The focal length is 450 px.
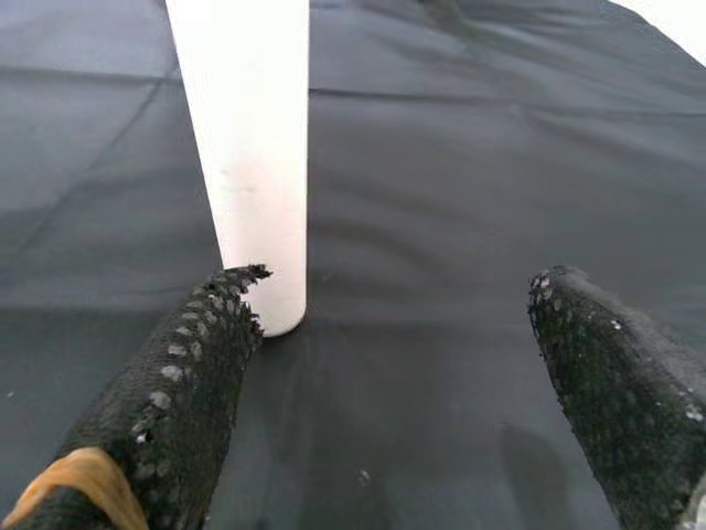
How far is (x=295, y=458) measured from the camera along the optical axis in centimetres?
14.5

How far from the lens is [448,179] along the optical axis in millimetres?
262

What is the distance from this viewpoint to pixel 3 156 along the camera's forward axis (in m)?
0.246

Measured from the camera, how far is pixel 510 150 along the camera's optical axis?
0.290m

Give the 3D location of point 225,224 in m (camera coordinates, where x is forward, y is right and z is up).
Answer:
(0.142, -0.040, 0.011)

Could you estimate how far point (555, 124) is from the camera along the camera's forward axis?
12.55 inches

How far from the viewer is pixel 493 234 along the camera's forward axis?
230 millimetres

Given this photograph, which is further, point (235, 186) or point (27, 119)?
point (27, 119)

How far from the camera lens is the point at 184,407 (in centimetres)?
6.4

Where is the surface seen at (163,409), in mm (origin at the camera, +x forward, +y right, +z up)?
(60, -26, -20)

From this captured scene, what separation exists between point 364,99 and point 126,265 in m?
0.207

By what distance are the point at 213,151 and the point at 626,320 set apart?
0.347ft

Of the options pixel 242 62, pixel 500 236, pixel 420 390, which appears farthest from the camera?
pixel 500 236

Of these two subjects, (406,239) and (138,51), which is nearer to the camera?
(406,239)

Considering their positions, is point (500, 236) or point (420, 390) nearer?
point (420, 390)

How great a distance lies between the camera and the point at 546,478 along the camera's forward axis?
0.473 feet

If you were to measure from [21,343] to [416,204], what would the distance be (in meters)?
0.186

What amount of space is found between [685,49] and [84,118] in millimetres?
535

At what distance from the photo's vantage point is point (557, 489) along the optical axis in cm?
14.2

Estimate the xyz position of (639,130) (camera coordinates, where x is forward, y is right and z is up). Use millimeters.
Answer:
(318, 206, 93)

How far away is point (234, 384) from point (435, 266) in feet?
0.467

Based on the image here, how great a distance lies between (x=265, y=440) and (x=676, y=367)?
12.2cm

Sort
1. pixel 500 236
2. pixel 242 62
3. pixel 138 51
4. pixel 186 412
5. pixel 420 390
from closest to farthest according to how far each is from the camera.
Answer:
1. pixel 186 412
2. pixel 242 62
3. pixel 420 390
4. pixel 500 236
5. pixel 138 51
